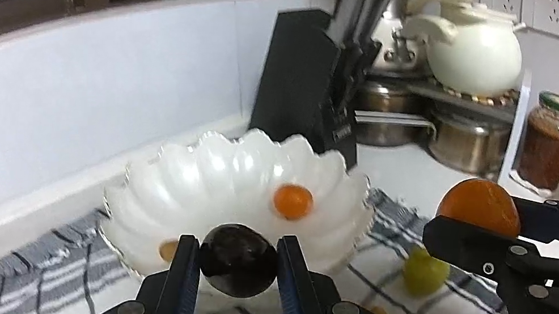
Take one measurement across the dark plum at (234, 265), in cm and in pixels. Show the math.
True size ~ 2.5 cm
Endpoints: (220, 292), (255, 231)
Size in pixels = sqrt((255 - 220)**2 + (292 - 231)**2) = 70 px
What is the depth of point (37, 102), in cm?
36.3
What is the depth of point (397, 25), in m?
0.489
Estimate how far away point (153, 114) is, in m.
0.484
